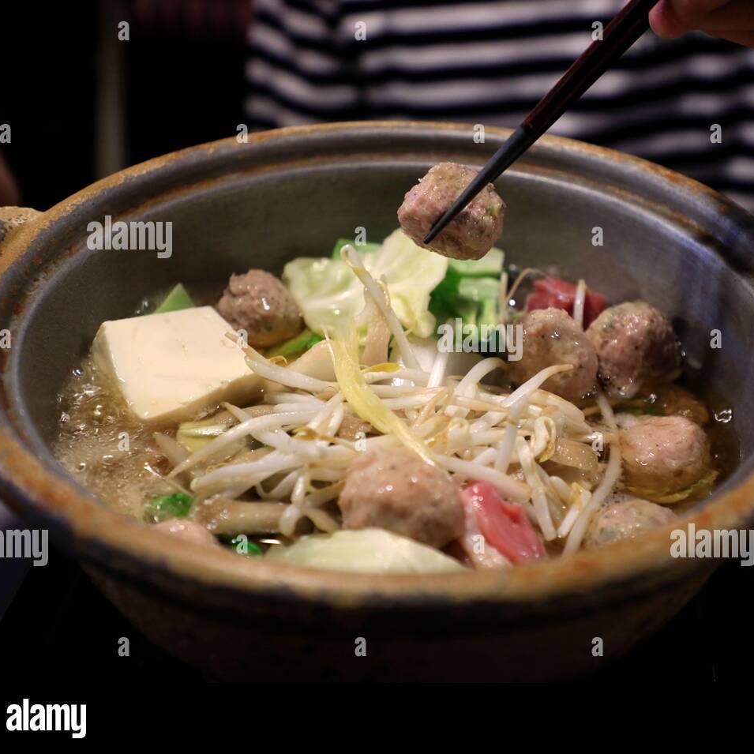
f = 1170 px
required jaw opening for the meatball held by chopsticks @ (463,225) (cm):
3.6
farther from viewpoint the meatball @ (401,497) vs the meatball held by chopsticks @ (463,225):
meatball held by chopsticks
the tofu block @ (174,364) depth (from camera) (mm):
405
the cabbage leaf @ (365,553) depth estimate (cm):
32.5
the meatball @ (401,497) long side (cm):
3.6
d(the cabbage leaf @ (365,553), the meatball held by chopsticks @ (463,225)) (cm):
12.9
